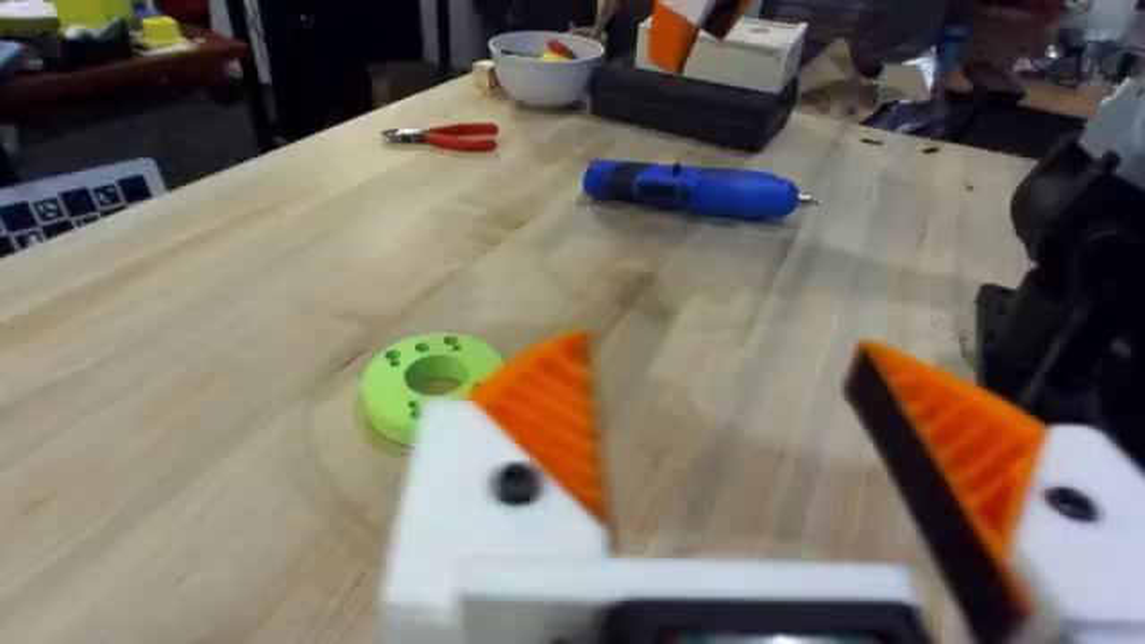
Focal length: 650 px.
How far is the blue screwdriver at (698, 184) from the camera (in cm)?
59.5
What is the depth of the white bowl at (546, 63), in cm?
83.2
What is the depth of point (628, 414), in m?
0.409
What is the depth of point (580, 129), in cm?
81.7
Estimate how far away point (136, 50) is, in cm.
134.0
